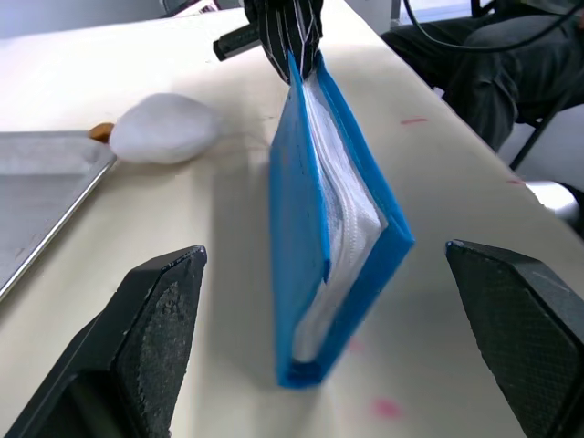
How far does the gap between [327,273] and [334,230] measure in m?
0.013

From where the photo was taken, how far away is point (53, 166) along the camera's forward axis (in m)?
0.295

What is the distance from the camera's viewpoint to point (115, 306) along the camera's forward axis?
0.065m

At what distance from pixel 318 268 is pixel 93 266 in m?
0.165

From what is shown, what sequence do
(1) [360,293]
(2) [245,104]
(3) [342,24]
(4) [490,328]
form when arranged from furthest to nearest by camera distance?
(3) [342,24] → (2) [245,104] → (1) [360,293] → (4) [490,328]

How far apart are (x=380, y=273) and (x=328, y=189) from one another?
0.031 meters

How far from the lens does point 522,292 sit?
69mm

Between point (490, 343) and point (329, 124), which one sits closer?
point (490, 343)

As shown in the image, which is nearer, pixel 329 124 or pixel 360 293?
pixel 360 293

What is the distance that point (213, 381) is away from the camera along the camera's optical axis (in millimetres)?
149

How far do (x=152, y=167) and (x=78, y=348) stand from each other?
242 mm

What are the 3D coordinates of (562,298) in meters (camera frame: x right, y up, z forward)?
(0.049, -0.015, 0.065)

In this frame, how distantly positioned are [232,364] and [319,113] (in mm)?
116

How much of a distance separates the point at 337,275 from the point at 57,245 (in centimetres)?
20.5

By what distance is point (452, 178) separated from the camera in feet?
0.770

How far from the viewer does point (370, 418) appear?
0.135 metres

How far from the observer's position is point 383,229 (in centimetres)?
10.3

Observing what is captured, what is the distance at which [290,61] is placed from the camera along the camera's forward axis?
0.192m

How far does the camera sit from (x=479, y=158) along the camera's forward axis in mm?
247

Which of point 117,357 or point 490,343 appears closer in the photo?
point 117,357

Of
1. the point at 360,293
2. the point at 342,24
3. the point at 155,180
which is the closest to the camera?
the point at 360,293

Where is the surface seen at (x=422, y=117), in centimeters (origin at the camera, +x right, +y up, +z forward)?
(10.4, 8.3, 29.4)

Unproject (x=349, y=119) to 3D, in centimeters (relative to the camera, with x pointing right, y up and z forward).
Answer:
(2.3, 4.2, 15.3)
